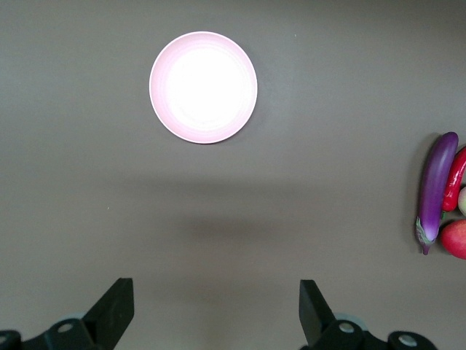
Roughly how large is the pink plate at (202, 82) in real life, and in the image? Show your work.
True size ≈ 19.7 cm
Opposite edges: (203, 31), (203, 143)
Apparent size = 143 − 31 = 112 px
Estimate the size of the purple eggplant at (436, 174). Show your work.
True size ≈ 22.6 cm
Opposite edges: (421, 245), (446, 133)
Apparent size = √((446 − 421)² + (245 − 133)²) = 115 px
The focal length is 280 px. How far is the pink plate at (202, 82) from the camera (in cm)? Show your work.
Depth = focal length × true size / apparent size = 280 × 19.7 / 112 = 49.2 cm
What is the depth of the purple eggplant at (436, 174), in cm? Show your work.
Depth = focal length × true size / apparent size = 280 × 22.6 / 115 = 55.0 cm
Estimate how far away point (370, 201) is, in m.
0.58
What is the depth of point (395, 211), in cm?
58.1
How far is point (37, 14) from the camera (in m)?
0.51
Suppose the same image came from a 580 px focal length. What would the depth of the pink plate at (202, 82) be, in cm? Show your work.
Depth = focal length × true size / apparent size = 580 × 19.7 / 112 = 102.0 cm
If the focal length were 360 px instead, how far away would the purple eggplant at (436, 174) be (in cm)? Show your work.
Depth = focal length × true size / apparent size = 360 × 22.6 / 115 = 70.7 cm
